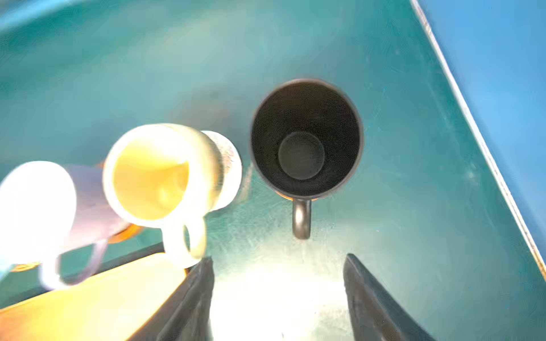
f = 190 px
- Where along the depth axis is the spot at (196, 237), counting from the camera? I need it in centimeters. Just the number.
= 19.1
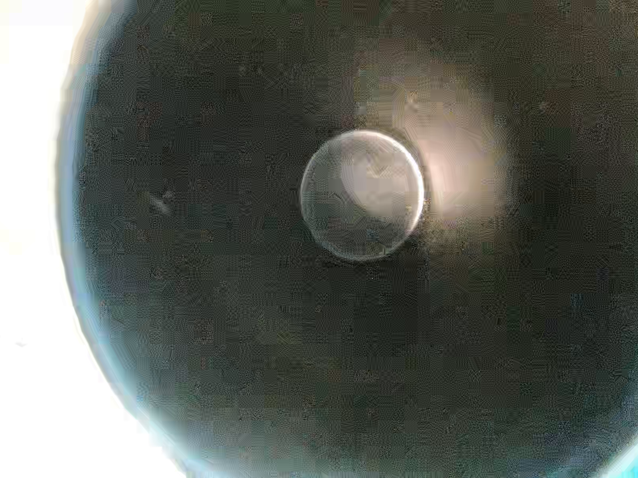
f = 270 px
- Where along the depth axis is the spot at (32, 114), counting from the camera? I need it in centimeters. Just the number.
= 18.9
